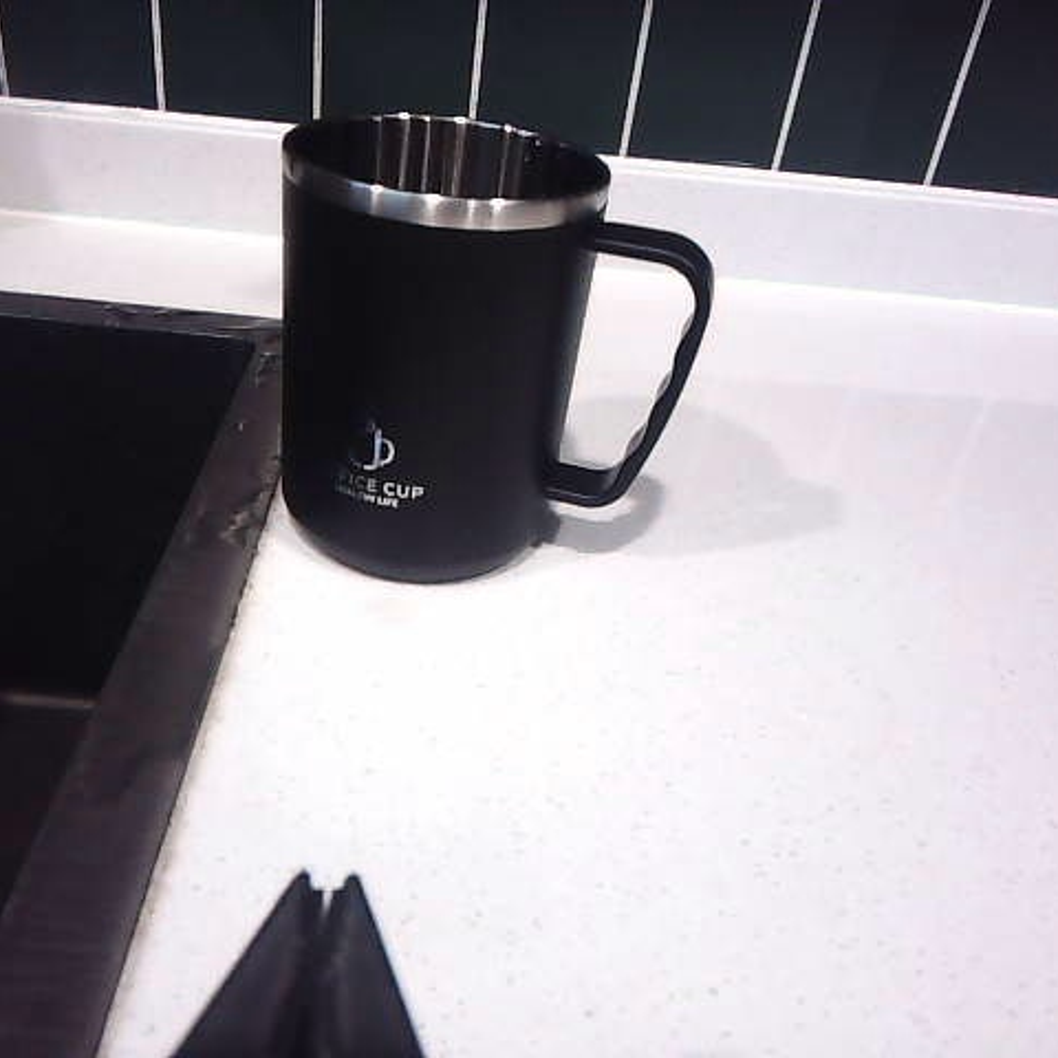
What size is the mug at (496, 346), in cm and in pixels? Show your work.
Physical size ≈ 13.0 cm
Endpoints: (495, 572), (498, 125)
Size in the image = √((498 − 495)² + (572 − 125)²) = 447 px
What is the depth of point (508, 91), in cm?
49.1
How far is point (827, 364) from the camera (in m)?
0.447
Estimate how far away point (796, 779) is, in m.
0.237
